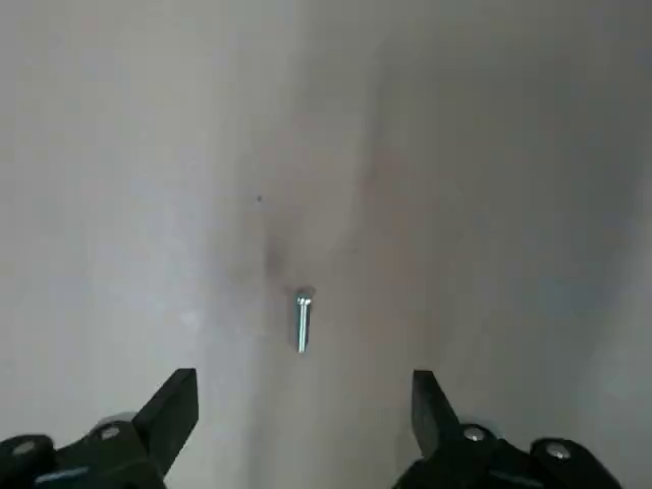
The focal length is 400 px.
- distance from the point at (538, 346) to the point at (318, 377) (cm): 12
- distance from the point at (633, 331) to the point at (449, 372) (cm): 10
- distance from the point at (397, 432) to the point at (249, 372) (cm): 9
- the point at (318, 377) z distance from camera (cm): 22
